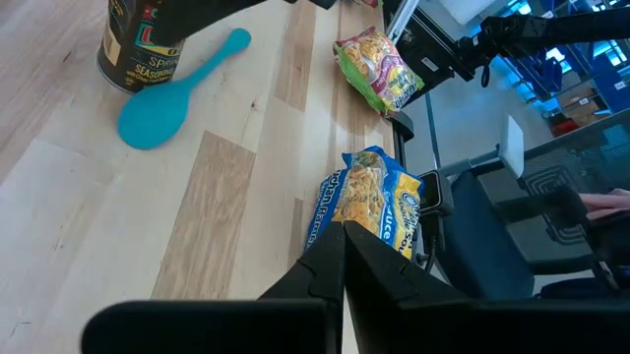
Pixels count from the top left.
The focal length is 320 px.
distance from the spot at pixel <382, 242> to the spot at pixel <557, 222> in inches? A rough figure will do. Return JSON.
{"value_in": 55}

What's the distance from my viewpoint to the spot at pixel <176, 74> in inches? A rough figure will do. Return JSON.
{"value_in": 10}

Camera-to-spot at pixel <489, 49> range in inches? A rough figure will do. Return JSON.
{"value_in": 26}

Is the spot at pixel <429, 132> in excess of 200 inches from the lens? Return JSON.
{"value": false}

